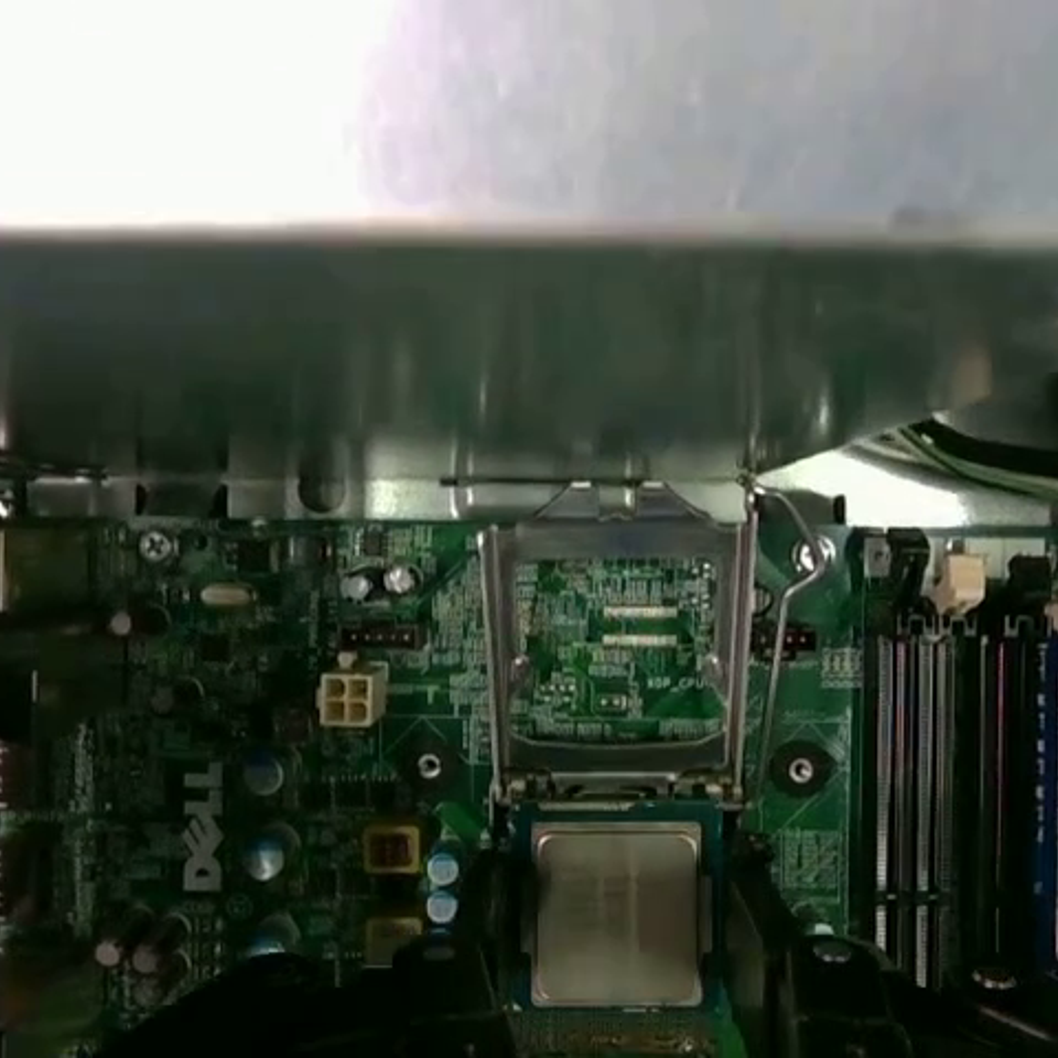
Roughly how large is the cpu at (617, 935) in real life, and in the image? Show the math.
Physical span ≈ 3.2 cm
Opposite edges: (617, 825), (617, 1006)
Span in pixels = 1006 - 825 = 181 px
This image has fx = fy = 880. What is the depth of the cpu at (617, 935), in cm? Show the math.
Depth = focal length × physical span / span in pixels = 880 × 3.2 / 181 = 15.6 cm
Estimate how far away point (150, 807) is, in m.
0.177
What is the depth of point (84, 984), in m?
0.174
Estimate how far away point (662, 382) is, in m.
0.069
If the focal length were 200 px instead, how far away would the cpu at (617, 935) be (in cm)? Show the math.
Depth = focal length × physical span / span in pixels = 200 × 3.2 / 181 = 3.5 cm
